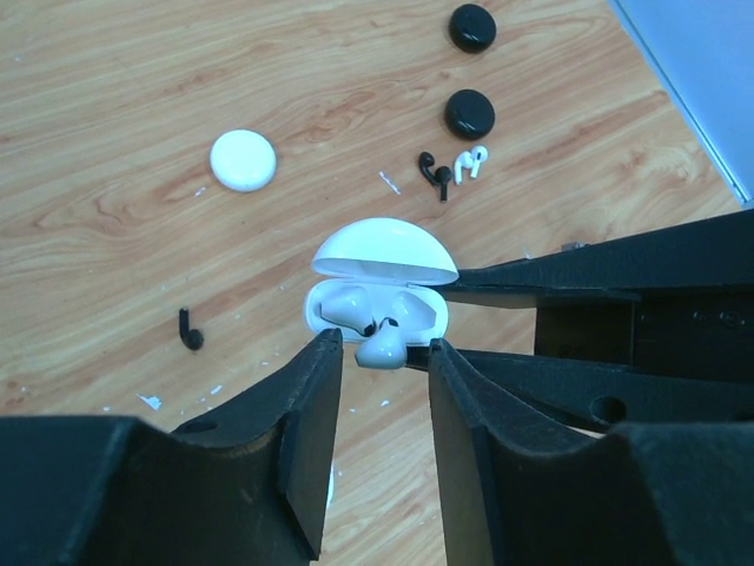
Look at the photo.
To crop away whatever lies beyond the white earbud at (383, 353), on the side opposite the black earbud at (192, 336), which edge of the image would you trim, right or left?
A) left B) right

B

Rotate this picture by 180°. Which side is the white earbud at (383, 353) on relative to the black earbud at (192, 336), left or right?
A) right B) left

B

